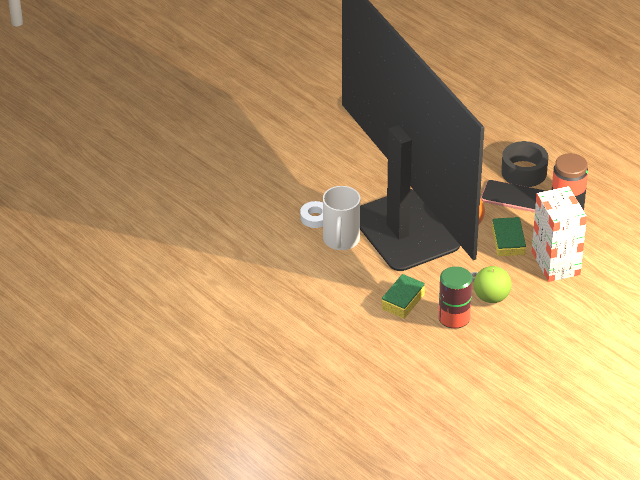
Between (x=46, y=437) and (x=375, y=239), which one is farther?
(x=375, y=239)

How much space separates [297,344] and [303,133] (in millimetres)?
671

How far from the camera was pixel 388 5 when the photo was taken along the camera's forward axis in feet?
16.412

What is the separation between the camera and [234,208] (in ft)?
14.637

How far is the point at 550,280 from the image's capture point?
4.281m

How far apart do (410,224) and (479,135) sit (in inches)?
21.50

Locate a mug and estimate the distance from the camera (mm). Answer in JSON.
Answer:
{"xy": [341, 217], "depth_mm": 4294}

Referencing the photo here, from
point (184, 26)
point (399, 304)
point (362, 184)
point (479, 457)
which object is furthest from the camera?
point (184, 26)

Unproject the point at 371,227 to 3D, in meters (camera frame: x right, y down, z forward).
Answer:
(0.111, -0.027, 4.398)

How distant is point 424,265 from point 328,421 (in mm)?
488

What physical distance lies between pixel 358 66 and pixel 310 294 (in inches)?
19.61

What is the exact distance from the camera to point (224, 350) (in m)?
4.145

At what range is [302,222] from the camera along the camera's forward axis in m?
4.424

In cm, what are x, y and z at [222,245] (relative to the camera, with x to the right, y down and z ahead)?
(-21.0, 1.2, 437.5)

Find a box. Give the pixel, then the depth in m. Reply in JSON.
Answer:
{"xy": [558, 234], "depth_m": 4.194}

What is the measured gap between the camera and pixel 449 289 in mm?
4108

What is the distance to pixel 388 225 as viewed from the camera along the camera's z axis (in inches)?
173.09

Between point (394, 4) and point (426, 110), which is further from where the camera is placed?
point (394, 4)

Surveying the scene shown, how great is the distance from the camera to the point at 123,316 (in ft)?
13.843
